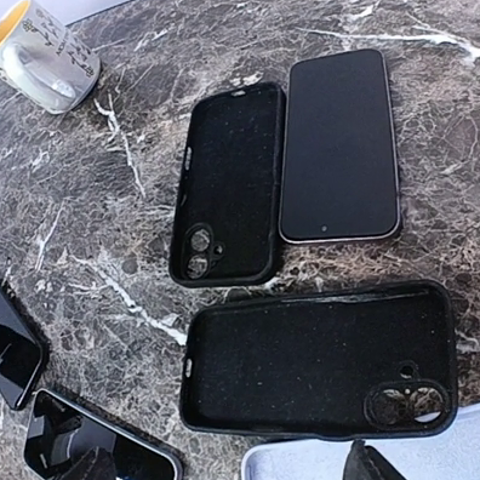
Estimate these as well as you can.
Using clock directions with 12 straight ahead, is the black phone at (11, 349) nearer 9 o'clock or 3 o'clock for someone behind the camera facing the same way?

9 o'clock

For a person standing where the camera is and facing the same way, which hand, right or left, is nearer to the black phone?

Left

